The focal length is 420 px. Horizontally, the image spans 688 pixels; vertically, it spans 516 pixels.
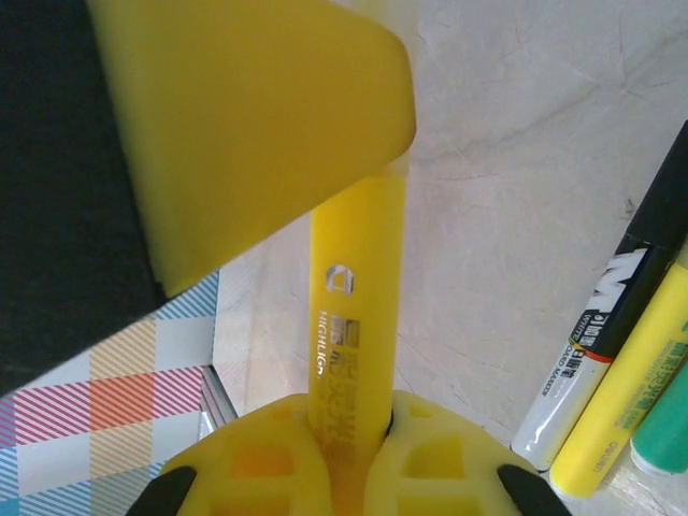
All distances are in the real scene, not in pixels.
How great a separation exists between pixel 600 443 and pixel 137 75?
0.18 m

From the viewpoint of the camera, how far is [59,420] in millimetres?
595

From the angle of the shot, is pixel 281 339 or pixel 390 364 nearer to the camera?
pixel 390 364

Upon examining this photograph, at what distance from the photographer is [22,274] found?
3.8cm

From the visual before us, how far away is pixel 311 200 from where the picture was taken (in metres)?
0.05

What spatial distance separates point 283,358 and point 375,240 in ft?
1.22

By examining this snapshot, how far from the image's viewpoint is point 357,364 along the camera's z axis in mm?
67

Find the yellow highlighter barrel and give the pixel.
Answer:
[356,290]

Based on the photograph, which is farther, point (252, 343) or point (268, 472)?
point (252, 343)

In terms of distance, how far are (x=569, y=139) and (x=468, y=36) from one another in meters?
0.08

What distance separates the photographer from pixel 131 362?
0.62 meters

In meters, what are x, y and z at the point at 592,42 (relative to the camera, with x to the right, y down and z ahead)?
(0.098, -0.084, 0.161)

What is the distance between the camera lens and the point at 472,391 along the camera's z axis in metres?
0.21

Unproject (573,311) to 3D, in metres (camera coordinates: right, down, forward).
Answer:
(0.094, 0.021, 0.169)

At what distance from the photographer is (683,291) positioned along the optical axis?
5.00 inches

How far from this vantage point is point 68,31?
0.03 metres

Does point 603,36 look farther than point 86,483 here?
No

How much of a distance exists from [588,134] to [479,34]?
8.1 centimetres
